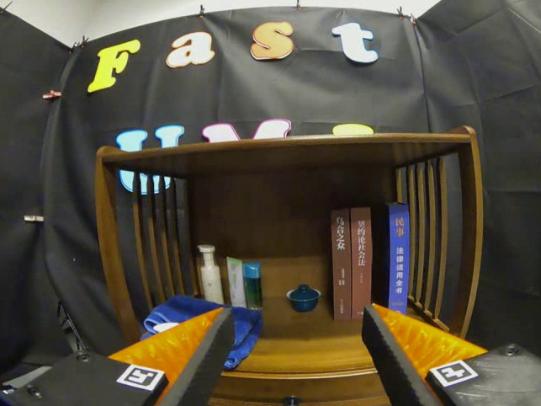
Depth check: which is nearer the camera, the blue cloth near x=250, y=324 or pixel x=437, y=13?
The blue cloth near x=250, y=324

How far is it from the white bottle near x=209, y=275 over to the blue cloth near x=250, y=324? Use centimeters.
18.5 cm

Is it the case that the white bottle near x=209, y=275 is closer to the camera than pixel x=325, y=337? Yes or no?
No

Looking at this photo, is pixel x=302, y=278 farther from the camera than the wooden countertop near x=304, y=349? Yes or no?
Yes

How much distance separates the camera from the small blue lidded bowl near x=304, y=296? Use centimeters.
56.5 cm

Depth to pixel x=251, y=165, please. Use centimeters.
51.2 cm

